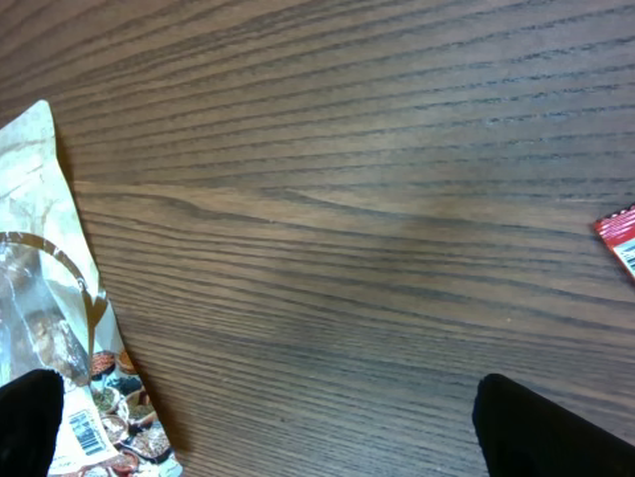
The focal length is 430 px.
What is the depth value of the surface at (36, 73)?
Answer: Around 23.3 centimeters.
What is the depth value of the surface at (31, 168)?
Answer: Around 22.1 centimeters.
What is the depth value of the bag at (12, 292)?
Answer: Around 22.5 centimeters.
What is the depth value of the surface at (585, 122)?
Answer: Around 16.6 centimeters.
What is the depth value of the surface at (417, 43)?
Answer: Around 17.8 centimeters.
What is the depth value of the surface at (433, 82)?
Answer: Around 17.8 centimeters.
